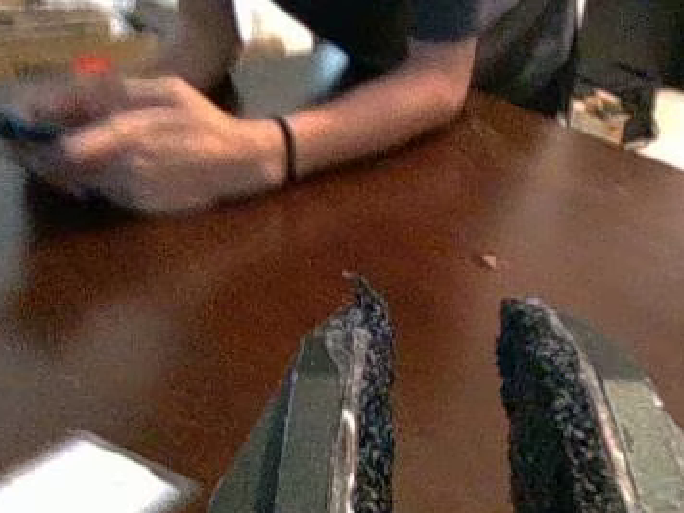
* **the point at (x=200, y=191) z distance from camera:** 0.531 m
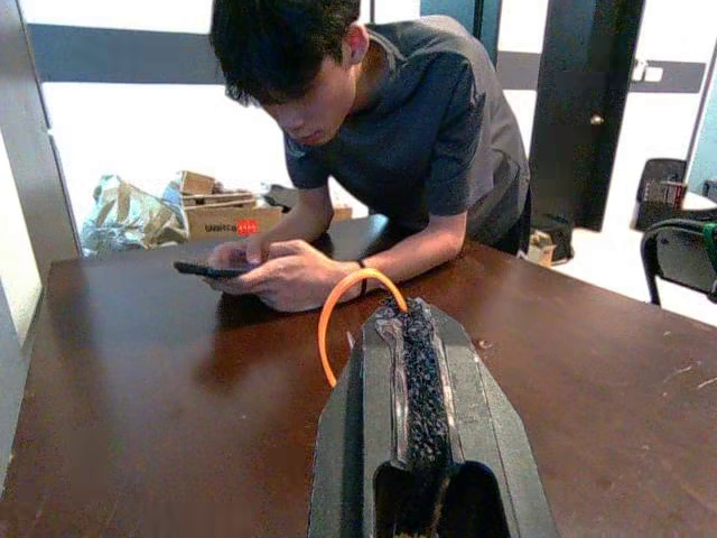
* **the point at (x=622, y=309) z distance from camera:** 0.522 m
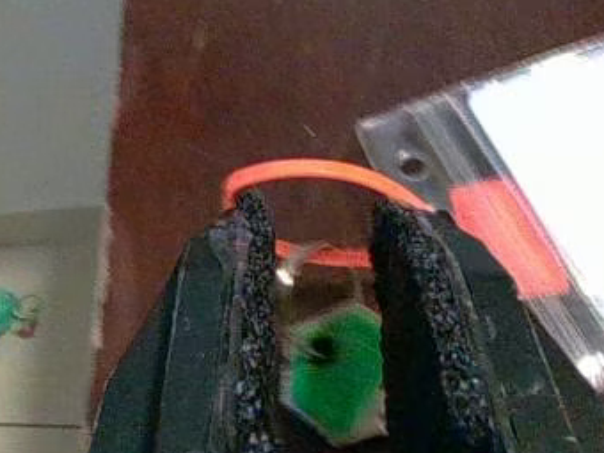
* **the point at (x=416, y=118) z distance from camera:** 0.143 m
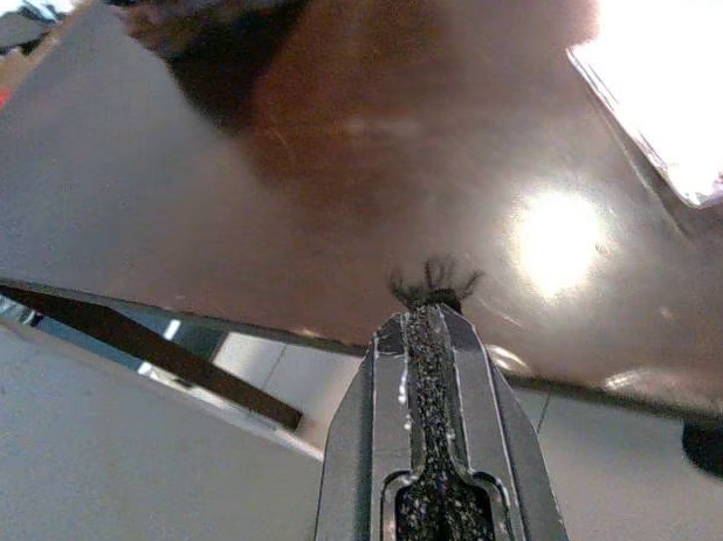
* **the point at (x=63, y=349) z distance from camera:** 0.400 m
